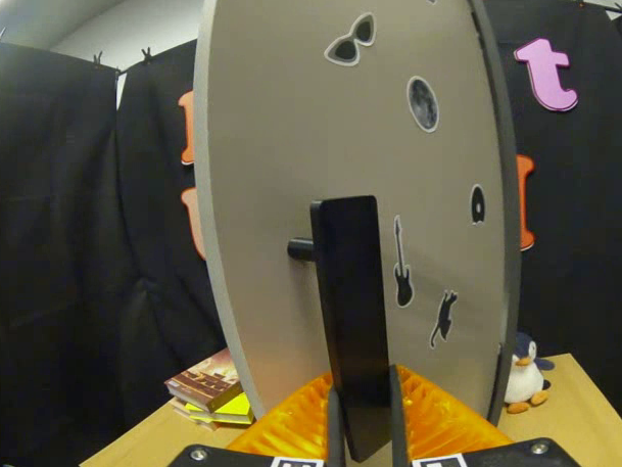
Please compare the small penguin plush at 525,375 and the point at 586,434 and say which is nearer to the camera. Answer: point at 586,434
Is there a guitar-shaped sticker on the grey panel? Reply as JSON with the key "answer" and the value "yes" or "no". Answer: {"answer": "yes"}
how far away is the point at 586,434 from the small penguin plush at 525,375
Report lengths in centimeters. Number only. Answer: 22.1
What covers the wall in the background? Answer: Black curtains
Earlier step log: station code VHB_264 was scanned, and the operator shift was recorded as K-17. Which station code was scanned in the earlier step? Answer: VHB_264
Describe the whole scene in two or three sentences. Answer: A large grey panel decorated with stickers, including sunglasses and a guitar, fills the middle of the view, with a black bar-shaped piece in front of it. Orange gripper fingers reach in from the bottom edge. Behind the panel are black curtains with colourful letters, a stack of books on the left and a penguin toy on the right.
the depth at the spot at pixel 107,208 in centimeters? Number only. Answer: 98.1
